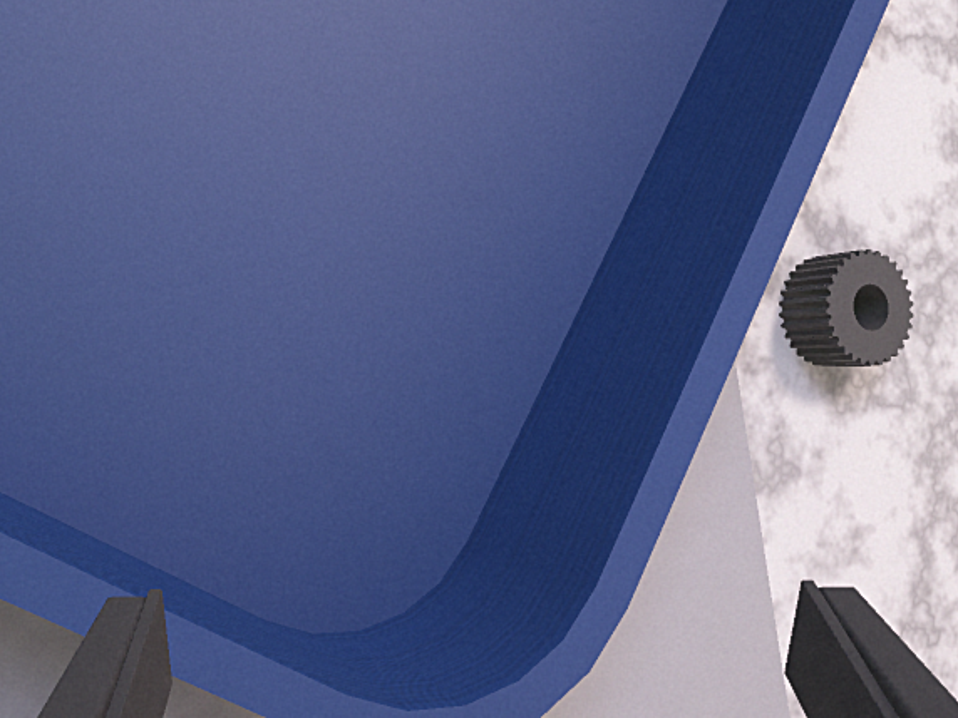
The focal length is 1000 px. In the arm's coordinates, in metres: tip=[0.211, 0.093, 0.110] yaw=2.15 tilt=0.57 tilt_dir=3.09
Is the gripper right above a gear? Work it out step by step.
Gear: at (831, 312)
Where the gripper would land: (262, 514)
Error right in the picture ≈ 0.139 m
Error up in the picture ≈ 0.043 m
Picture right, in the arm's axes = (cos(yaw), sin(yaw)) = (cos(2.15), sin(2.15)) = (-0.547, 0.837)
Picture up, in the arm's axes = (-sin(yaw), cos(yaw)) = (-0.837, -0.547)
Move = error right × picture right + error up × picture up = 0.139 × (-0.547, 0.837) + 0.043 × (-0.837, -0.547) = (-0.112, 0.093) m
Target = tip + move = (0.211, 0.093) + (-0.112, 0.093) = (0.099, 0.186) m
Distance to move = √((-0.112)² + 0.093²) = 0.146 m
Lined up (within 0.02 m)? 0.146 ≥ 0.02, so no
